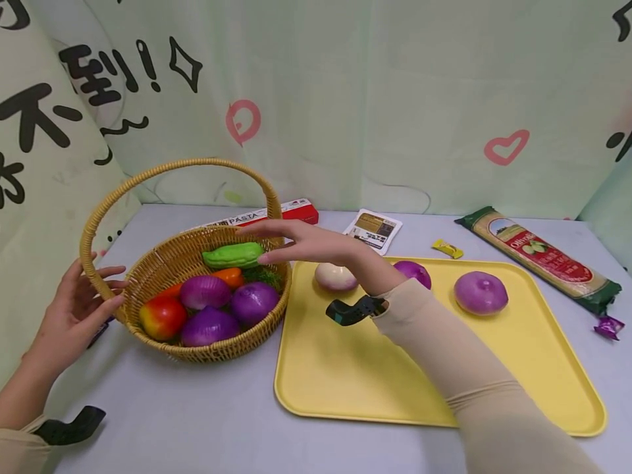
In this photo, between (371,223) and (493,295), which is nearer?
(493,295)

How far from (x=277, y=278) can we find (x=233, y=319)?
122 millimetres

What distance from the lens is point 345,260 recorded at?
1.263 feet

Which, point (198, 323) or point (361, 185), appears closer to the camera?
point (198, 323)

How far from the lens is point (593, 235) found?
68.2cm

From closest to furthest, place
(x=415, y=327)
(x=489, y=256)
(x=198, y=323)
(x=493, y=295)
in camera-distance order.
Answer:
(x=415, y=327) < (x=198, y=323) < (x=493, y=295) < (x=489, y=256)

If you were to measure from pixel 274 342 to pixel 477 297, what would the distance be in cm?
32.2

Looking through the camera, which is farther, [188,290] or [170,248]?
[170,248]

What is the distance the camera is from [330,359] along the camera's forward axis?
0.467 m

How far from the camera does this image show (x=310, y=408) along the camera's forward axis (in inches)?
16.25

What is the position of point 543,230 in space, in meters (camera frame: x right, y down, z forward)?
(0.493, -0.016, 0.701)

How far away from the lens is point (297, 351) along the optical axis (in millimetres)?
475

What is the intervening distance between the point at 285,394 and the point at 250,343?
8.9cm

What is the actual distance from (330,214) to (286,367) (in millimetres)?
375

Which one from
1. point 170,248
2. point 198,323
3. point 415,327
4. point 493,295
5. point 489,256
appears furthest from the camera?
point 489,256

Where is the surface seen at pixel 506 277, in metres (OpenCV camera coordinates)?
(0.338, 0.080, 0.574)

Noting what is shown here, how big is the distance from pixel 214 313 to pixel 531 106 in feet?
2.114

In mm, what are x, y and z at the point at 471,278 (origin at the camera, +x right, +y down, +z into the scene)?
(252, 74, 521)

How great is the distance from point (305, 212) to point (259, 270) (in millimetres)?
186

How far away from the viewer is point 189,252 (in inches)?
23.16

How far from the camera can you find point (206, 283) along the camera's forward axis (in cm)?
47.3

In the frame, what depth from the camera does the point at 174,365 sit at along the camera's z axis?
0.466 metres

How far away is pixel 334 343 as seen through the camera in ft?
1.599
